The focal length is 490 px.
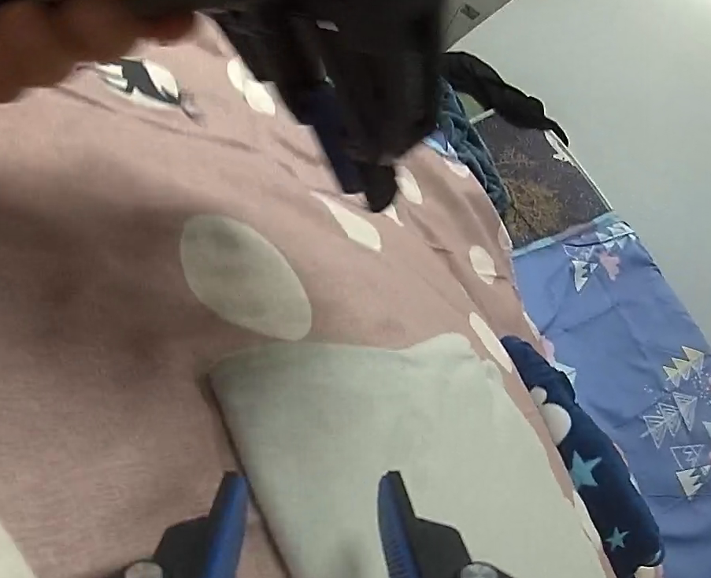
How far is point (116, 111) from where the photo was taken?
0.749 feet

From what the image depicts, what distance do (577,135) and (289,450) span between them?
5.318ft

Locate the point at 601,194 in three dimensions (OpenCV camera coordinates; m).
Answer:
(0.726, -0.300, 1.282)

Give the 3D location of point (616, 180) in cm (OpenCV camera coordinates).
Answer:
(82.4, -36.6, 134.5)

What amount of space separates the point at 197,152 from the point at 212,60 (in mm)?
183

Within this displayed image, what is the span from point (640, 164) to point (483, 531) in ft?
4.893

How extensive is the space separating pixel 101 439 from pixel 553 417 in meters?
0.582

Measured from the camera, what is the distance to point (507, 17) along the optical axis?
1.731 meters

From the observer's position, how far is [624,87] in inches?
55.61

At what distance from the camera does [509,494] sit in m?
0.261

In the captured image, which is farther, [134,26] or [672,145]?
[672,145]

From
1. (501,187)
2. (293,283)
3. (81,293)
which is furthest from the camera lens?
(501,187)

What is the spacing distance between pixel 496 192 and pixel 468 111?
15.07 inches

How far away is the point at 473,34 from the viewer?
1783 mm

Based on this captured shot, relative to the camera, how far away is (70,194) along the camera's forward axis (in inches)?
6.33

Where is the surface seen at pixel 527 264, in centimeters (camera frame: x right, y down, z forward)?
(42.4, -7.0, 114.0)

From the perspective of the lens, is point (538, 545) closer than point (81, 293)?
No

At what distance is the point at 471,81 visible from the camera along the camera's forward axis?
1.455m

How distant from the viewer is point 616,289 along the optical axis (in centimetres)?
114.5

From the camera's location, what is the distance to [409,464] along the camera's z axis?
0.200m

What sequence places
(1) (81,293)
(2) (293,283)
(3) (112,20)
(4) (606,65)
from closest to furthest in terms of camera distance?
(3) (112,20) < (1) (81,293) < (2) (293,283) < (4) (606,65)

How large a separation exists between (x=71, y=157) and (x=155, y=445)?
131 millimetres

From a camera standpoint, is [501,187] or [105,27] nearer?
[105,27]
